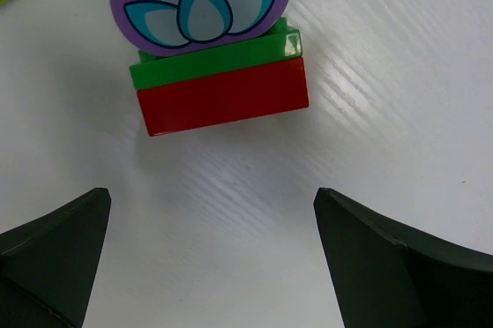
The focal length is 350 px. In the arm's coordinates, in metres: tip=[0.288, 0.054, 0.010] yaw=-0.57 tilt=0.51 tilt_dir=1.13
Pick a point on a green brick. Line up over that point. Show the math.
Green brick: pixel (280, 43)
Where the gripper would land: (214, 171)
Error right in the image ~ 0.026 m
Error up in the image ~ 0.064 m
Image right, in the arm's axes = (cos(yaw), sin(yaw)) = (cos(-0.57), sin(-0.57)) = (0.842, -0.540)
Image up, in the arm's axes = (-sin(yaw), cos(yaw)) = (0.540, 0.842)
Move = error right * image right + error up * image up = 0.026 * (0.842, -0.540) + 0.064 * (0.540, 0.842) = (0.056, 0.040) m
Target = tip + move = (0.288, 0.054) + (0.056, 0.040) = (0.344, 0.094) m
Length of the move = sqrt(0.056**2 + 0.040**2) = 0.069 m
Lined up already (within 0.02 m)? 0.069 >= 0.02, so no
